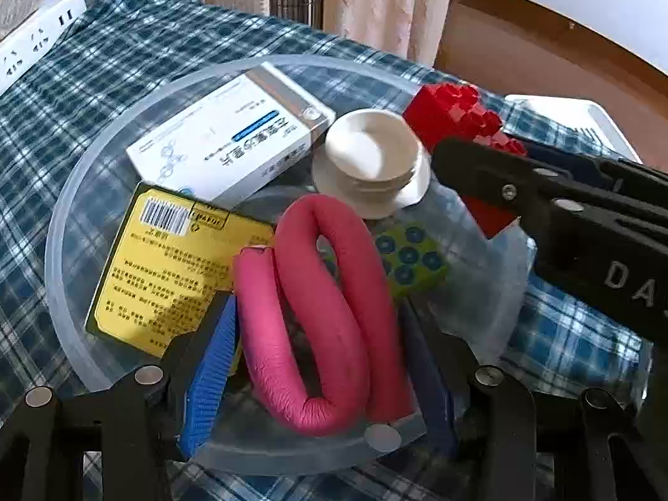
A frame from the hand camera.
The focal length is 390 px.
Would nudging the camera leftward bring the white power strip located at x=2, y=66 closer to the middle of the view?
Yes
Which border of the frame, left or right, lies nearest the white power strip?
Left
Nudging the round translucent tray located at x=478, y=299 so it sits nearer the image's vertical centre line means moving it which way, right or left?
Left
